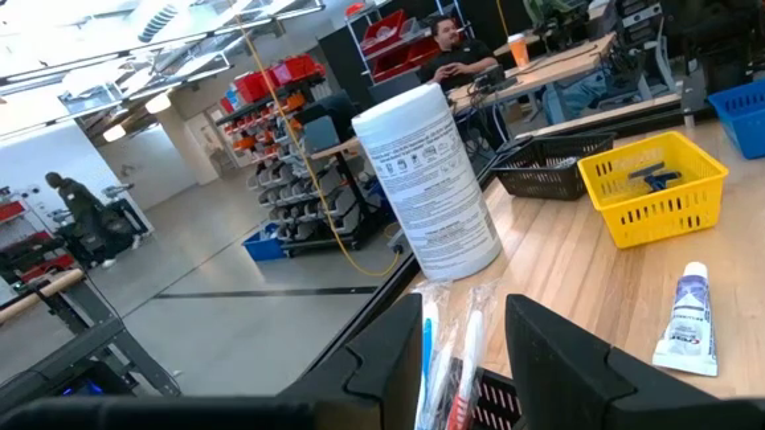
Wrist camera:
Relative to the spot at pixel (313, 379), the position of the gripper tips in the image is higher.
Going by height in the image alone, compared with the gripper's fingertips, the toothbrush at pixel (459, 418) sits lower.
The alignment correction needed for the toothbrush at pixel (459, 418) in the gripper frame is 0.9 centimetres right and 13.3 centimetres down.
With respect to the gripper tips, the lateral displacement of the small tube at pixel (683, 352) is 16.3 centimetres right.
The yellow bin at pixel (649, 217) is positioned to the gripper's right.
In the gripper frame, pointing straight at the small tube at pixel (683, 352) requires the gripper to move down.
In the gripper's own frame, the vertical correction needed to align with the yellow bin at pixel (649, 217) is 6.0 centimetres down.
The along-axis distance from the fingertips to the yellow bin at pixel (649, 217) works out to 29.0 centimetres.
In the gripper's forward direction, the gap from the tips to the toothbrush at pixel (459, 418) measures 11.0 centimetres.
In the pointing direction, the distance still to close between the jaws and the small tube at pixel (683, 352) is 14.9 centimetres.
